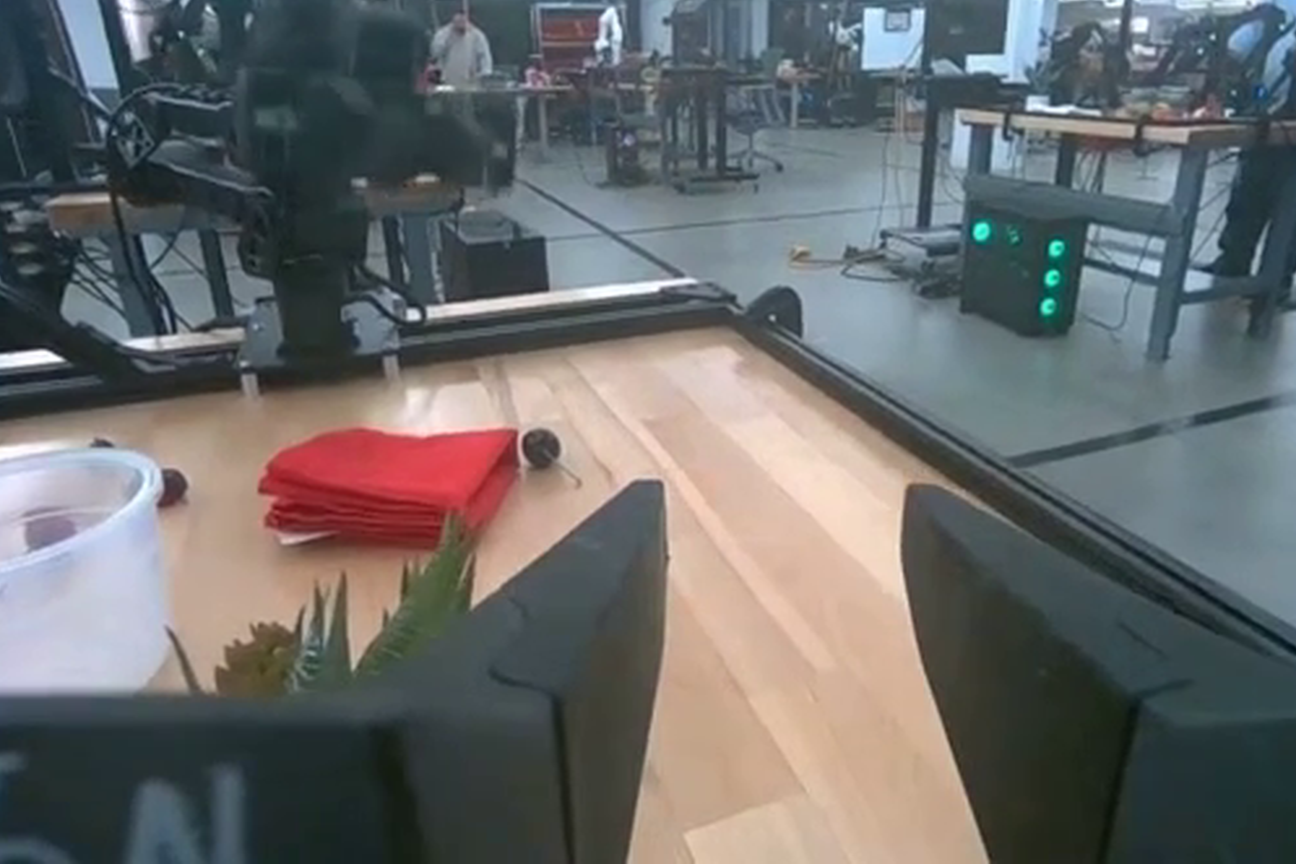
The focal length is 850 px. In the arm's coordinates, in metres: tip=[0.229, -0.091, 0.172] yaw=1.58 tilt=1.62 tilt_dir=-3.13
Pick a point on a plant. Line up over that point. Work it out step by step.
Plant: pixel (417, 615)
Going straight down, the gripper lands: below the picture
Gap right in the picture ≈ -0.094 m
Gap up in the picture ≈ 0.100 m
Picture right, in the arm's axes = (cos(yaw), sin(yaw)) = (cos(1.58), sin(1.58)) = (-0.009, 1.000)
Picture up, in the arm's axes = (-sin(yaw), cos(yaw)) = (-1.000, -0.009)
Move = gap right × picture right + gap up × picture up = -0.094 × (-0.009, 1.000) + 0.100 × (-1.000, -0.009) = (-0.099, -0.095) m
New position = tip + move = (0.229, -0.091) + (-0.099, -0.095) = (0.130, -0.186) m
Distance to move = √((-0.099)² + (-0.095)²) = 0.137 m
Lined up already (within 0.02 m)? 0.137 ≥ 0.02, so no
